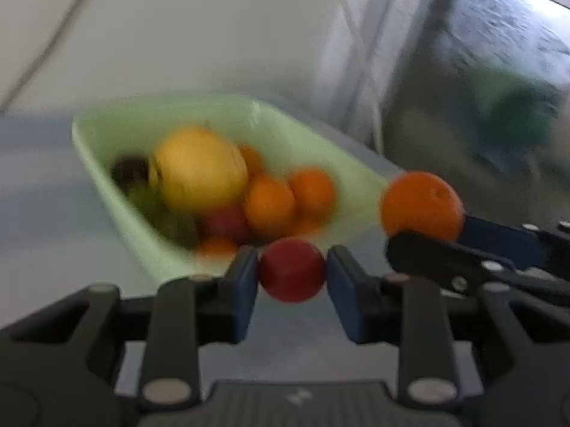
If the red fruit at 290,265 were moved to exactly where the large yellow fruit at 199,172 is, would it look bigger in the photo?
No
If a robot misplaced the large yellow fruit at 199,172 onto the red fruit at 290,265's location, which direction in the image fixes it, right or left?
Left
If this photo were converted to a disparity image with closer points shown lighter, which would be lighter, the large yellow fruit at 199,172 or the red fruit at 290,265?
The red fruit
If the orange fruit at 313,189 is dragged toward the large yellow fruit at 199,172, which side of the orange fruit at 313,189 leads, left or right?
Left
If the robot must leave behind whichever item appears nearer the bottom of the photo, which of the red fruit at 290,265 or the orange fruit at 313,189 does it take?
The orange fruit
